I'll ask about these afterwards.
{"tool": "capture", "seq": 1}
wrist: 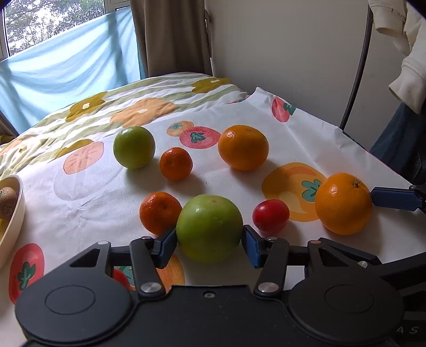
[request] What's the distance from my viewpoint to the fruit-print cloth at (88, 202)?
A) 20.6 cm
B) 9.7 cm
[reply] A
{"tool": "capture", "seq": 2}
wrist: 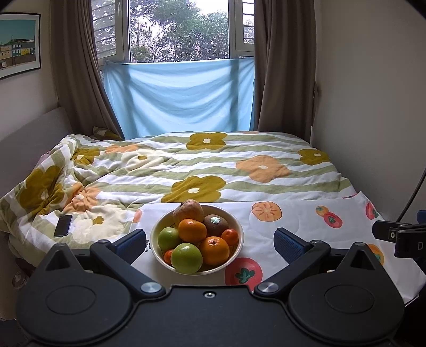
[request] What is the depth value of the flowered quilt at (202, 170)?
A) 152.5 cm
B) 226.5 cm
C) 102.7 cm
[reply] C
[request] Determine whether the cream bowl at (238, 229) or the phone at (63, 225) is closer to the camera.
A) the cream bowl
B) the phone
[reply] A
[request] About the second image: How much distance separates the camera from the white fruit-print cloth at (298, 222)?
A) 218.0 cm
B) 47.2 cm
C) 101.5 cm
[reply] B
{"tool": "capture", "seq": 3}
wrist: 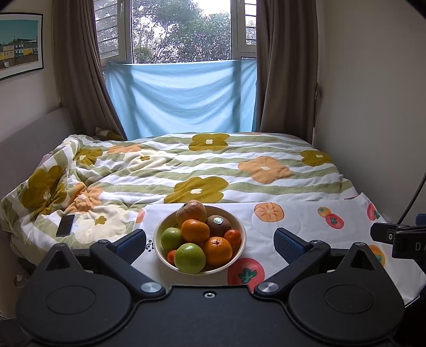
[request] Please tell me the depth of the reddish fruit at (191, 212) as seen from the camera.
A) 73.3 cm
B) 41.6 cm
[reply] B
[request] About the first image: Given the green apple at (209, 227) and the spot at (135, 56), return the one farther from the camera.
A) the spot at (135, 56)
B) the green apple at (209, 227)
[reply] A
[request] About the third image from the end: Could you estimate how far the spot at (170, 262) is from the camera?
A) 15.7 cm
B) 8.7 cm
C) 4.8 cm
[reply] A
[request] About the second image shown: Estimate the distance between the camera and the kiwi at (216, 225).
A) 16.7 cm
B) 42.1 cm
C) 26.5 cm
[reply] B
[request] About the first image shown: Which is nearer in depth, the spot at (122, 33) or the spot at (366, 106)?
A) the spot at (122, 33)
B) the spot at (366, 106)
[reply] B
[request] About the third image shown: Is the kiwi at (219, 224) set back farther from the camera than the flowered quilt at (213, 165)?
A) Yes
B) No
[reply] B
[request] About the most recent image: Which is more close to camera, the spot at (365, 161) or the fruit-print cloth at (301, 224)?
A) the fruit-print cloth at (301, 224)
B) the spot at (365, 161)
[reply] A
